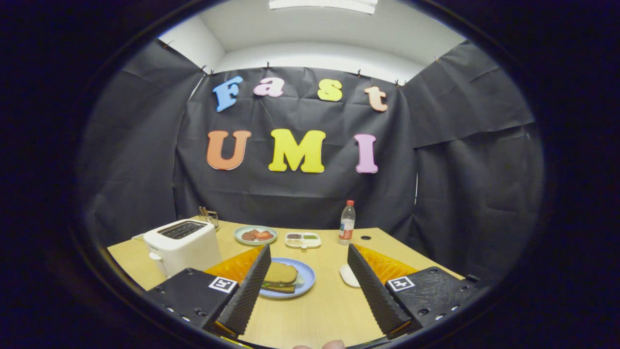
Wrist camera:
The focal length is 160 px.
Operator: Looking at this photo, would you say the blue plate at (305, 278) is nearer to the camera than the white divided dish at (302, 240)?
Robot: yes
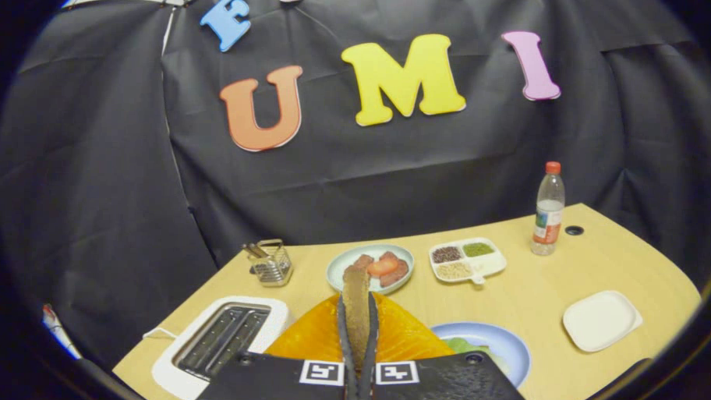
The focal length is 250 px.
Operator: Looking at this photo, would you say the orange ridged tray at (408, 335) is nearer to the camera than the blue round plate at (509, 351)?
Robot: yes
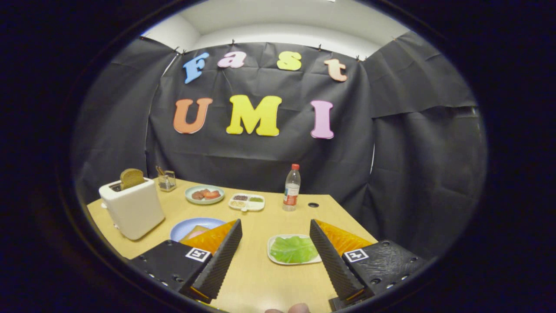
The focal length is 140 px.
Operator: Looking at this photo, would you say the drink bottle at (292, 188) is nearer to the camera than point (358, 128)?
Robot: yes
